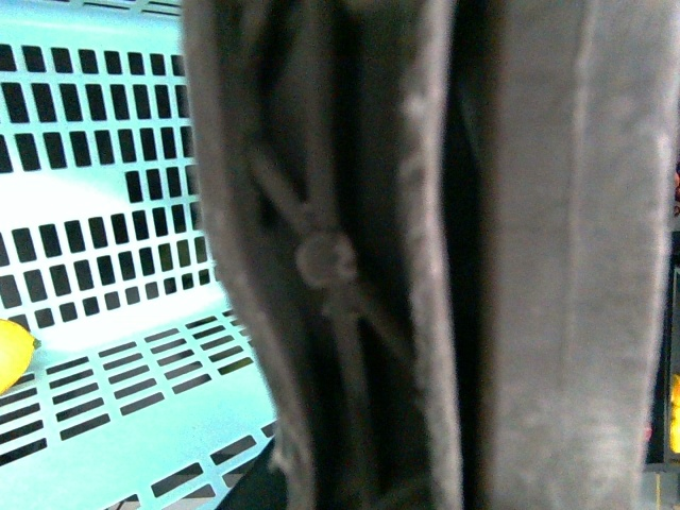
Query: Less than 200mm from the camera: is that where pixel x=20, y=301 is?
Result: No.
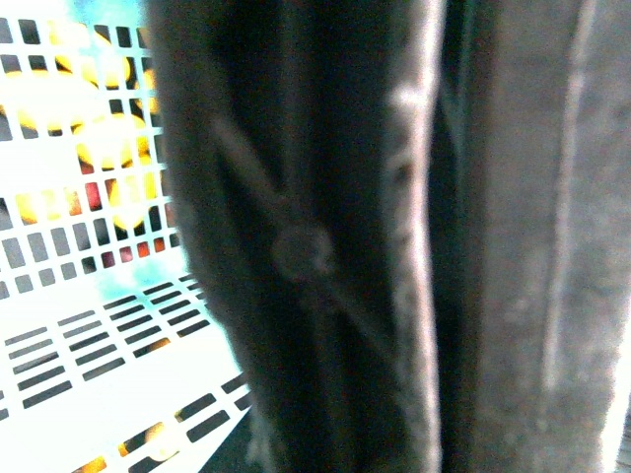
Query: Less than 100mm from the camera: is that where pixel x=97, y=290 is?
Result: No.
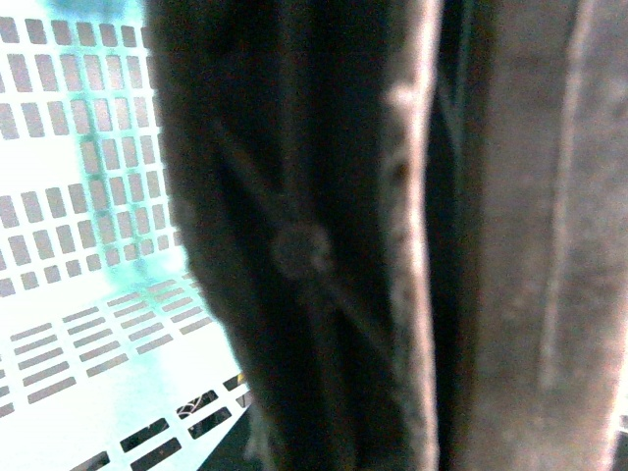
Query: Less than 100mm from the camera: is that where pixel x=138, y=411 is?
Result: No.
